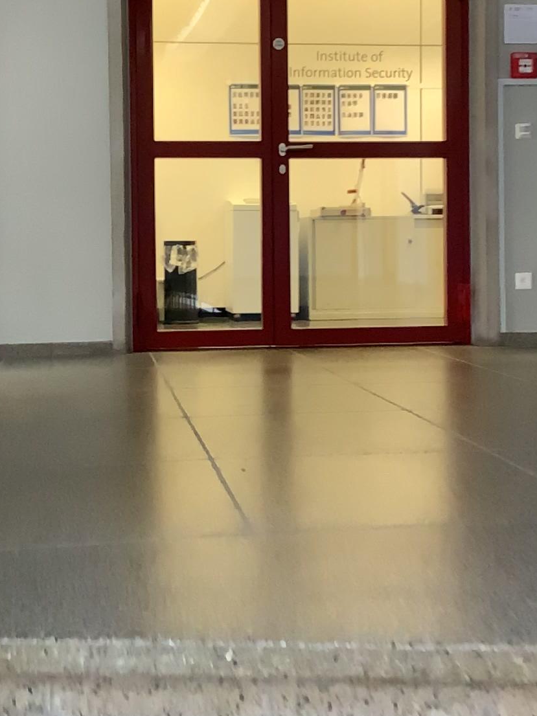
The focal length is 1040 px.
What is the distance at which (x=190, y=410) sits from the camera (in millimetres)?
3290

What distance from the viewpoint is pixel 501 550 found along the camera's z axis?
1828 millimetres

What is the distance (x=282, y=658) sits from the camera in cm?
150

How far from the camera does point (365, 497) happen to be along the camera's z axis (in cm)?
220

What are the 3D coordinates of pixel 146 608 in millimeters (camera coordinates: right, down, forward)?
(-182, 371, 1583)

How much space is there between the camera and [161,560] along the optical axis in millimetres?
1788

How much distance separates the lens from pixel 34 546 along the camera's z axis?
1864 millimetres

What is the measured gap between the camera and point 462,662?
58.5 inches

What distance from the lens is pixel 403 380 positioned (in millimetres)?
4041

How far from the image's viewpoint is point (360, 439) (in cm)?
284
